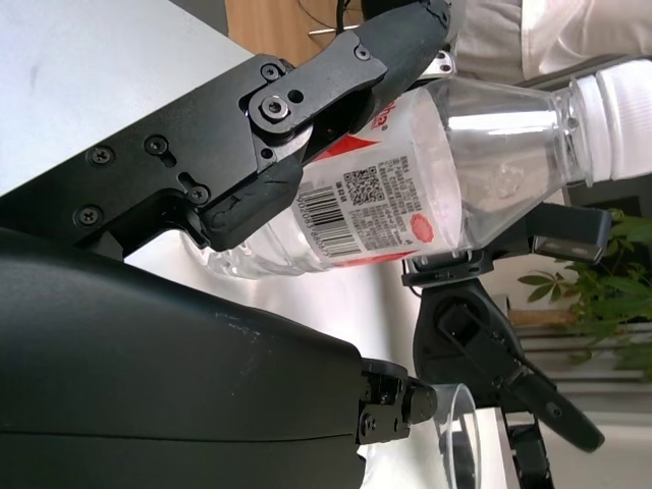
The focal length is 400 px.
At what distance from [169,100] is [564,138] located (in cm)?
16.0

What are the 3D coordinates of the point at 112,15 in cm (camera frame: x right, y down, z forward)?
(-9.1, -9.5, 16.3)

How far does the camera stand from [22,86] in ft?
0.424

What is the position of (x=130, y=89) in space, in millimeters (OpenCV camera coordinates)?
(-84, -65, 164)

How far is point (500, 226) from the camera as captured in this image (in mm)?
128

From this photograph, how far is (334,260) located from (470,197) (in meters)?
0.054

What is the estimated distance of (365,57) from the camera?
0.087 m

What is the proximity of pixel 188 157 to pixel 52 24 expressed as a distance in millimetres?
121

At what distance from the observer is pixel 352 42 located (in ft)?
0.285

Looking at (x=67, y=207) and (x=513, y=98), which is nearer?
(x=67, y=207)

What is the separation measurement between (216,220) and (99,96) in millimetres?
117

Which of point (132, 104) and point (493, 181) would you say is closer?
point (493, 181)

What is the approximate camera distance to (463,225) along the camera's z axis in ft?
0.410

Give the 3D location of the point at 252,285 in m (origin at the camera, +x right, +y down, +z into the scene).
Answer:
(-0.043, 0.021, 0.210)

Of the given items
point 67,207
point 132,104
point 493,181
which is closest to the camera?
point 67,207

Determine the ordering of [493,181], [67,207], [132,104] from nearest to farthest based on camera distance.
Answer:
[67,207] → [493,181] → [132,104]

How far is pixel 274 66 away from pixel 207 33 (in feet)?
0.529

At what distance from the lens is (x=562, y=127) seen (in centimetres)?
11.3

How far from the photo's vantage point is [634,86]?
105 millimetres

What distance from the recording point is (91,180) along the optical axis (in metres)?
0.064

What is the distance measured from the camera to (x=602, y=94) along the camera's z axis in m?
0.108

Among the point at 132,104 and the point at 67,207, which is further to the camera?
the point at 132,104
